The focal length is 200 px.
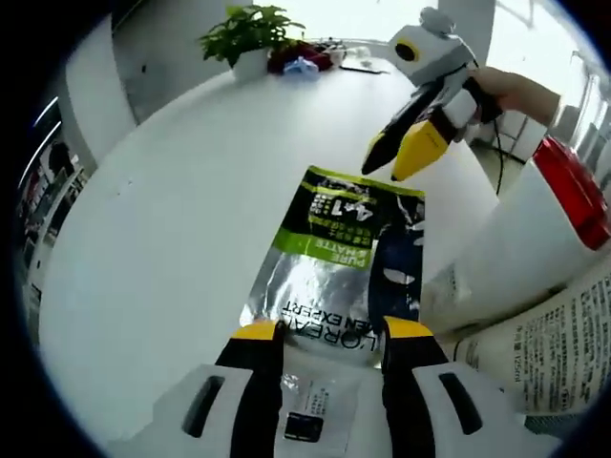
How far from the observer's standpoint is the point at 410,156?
12.2 cm

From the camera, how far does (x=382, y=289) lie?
13.3 centimetres

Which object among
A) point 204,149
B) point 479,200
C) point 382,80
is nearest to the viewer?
point 479,200

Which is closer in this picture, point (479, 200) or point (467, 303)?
point (467, 303)

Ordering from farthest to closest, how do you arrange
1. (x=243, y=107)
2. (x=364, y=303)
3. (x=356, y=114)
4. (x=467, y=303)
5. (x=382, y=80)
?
(x=382, y=80) > (x=243, y=107) > (x=356, y=114) > (x=364, y=303) > (x=467, y=303)

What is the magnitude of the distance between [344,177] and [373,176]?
31mm

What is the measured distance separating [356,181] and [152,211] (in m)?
0.252

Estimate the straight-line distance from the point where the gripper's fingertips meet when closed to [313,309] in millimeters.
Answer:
6

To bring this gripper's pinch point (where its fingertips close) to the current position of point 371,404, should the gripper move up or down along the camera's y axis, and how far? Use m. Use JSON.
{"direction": "down", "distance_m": 0.055}

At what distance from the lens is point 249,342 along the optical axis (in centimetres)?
7.9

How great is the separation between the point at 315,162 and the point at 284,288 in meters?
0.143

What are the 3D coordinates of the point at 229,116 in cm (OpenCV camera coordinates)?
(-19.5, -24.1, 32.5)

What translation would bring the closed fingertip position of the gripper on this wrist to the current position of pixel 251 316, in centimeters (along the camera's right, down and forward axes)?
(-4.8, 0.5, 0.0)

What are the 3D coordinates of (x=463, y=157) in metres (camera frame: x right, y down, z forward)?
(0.207, -0.117, 0.236)

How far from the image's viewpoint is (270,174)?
0.206m

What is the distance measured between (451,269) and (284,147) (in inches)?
8.99

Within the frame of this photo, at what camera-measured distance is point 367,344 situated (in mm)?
113

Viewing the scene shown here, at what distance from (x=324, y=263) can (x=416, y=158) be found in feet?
0.327

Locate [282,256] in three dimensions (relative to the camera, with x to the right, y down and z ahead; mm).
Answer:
(-33, 15, 149)

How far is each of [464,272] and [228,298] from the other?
15.0 cm

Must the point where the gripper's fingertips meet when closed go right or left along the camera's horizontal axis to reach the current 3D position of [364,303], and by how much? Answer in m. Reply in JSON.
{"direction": "right", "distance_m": 0.028}

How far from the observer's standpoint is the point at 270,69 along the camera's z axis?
57.0 cm

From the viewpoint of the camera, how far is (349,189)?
18.8 cm

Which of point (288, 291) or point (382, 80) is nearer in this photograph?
point (288, 291)

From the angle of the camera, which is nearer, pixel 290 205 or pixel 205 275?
pixel 205 275

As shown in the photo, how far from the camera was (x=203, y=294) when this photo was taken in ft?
0.434

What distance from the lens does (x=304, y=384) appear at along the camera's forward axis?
0.100 metres
